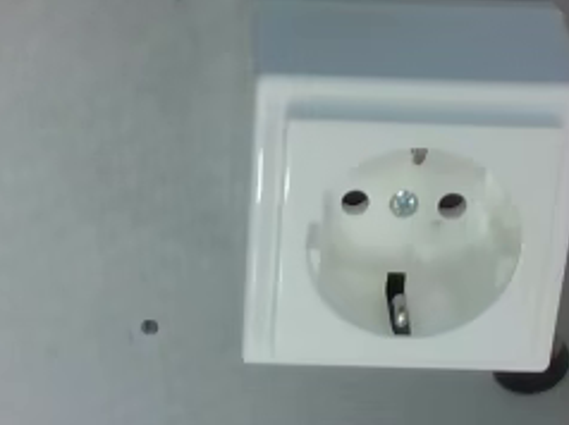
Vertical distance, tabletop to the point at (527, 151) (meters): 0.049
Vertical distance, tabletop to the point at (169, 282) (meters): 0.000
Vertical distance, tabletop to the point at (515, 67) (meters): 0.036
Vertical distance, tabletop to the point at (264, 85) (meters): 0.045
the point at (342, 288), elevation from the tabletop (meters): 0.043
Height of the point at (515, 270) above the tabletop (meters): 0.049
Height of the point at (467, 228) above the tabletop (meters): 0.035
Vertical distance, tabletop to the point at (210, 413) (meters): 0.000
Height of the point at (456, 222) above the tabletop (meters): 0.033
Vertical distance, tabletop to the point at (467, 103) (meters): 0.046
